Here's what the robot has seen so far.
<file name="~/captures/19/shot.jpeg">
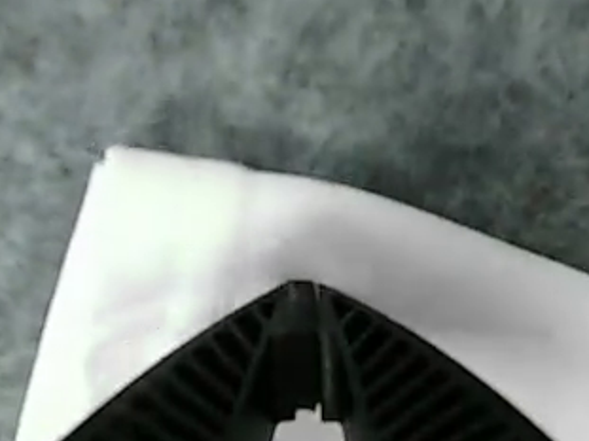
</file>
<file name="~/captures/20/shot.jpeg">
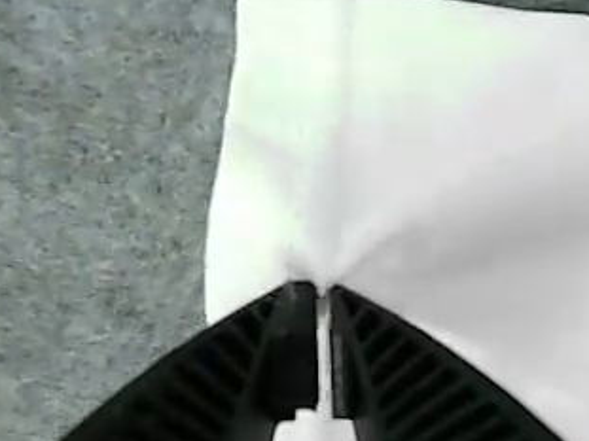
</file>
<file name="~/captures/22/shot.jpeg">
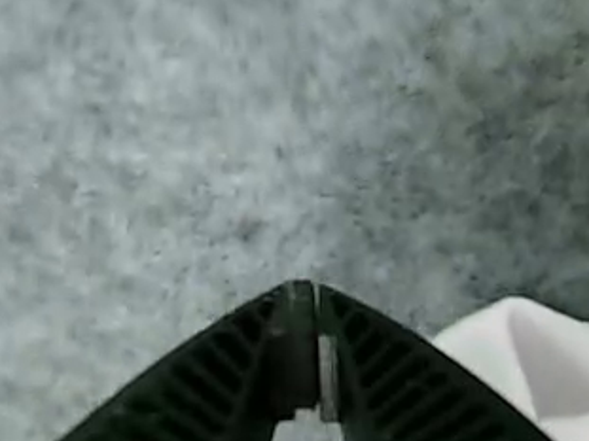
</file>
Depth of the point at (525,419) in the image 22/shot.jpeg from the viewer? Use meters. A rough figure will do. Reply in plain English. Approximately 0.10 m.
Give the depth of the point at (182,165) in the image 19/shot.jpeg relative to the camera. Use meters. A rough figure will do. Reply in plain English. Looks like 0.12 m.
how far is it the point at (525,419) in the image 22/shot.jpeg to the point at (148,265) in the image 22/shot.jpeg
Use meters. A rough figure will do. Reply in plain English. Straight line: 0.06 m.
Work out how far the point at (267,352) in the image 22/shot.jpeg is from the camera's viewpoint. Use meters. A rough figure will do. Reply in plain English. Around 0.12 m.
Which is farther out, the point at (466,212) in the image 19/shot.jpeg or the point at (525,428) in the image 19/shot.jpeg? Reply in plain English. The point at (466,212) in the image 19/shot.jpeg lies farther out.
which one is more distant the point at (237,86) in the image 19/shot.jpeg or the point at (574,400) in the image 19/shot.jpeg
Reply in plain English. the point at (574,400) in the image 19/shot.jpeg
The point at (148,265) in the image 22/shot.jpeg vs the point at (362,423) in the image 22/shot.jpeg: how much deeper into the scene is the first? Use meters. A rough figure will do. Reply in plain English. Something like 0.03 m.
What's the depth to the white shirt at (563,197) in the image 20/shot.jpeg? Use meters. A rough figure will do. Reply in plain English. It's 0.16 m away.
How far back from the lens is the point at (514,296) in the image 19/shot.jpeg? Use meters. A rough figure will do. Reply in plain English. Roughly 0.13 m.
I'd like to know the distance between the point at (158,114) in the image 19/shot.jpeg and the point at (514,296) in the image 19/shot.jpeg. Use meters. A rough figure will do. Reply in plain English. Somewhere around 0.06 m.
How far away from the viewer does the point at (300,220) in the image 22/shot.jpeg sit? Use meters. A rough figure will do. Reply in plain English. Close to 0.13 m.
